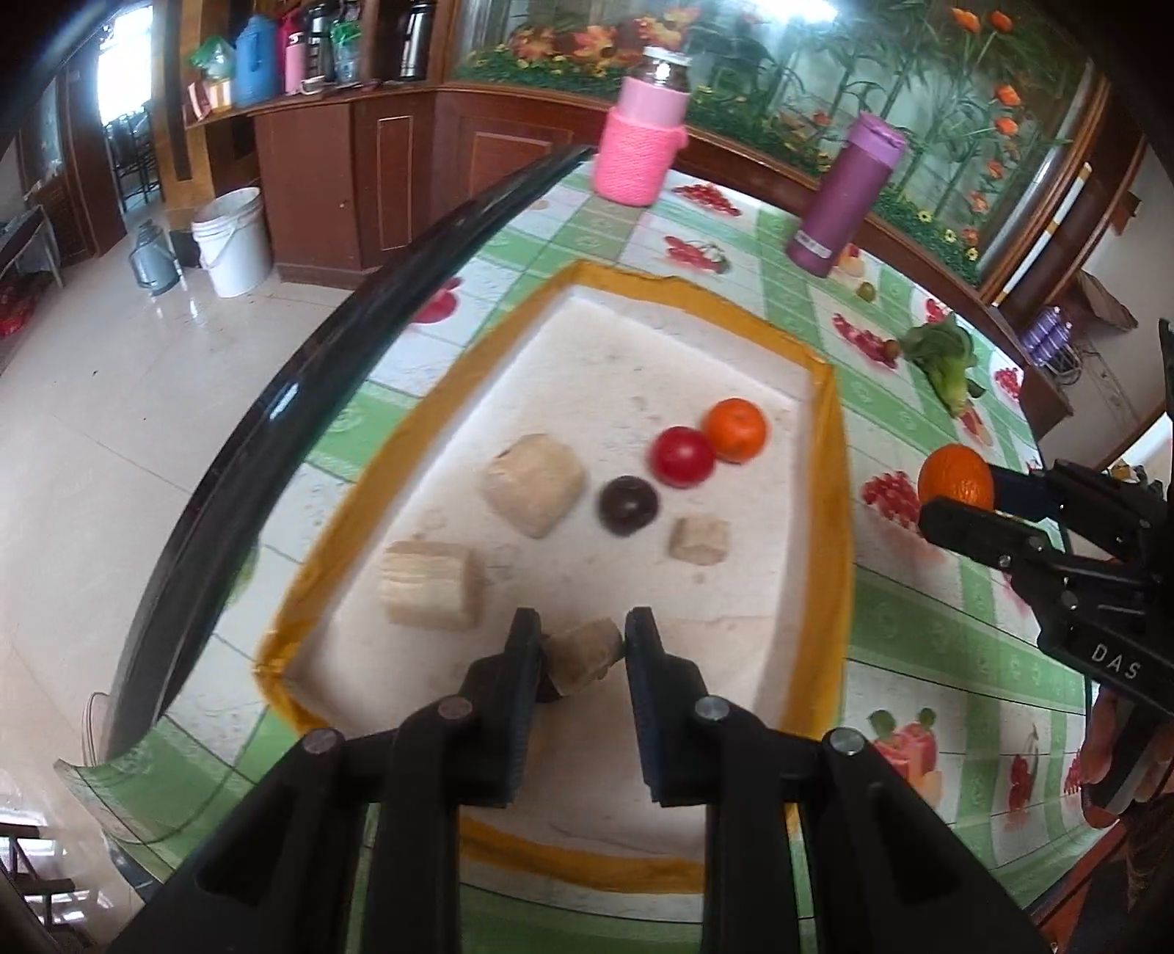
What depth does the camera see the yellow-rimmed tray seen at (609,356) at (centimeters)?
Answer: 26 cm.
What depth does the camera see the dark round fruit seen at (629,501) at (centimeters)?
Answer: 19 cm.
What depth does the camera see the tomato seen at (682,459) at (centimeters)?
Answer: 21 cm.
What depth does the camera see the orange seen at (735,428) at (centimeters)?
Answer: 22 cm.
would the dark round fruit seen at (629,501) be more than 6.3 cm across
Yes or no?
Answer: No.
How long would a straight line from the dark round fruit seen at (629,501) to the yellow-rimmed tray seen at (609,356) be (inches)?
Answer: 4 in.
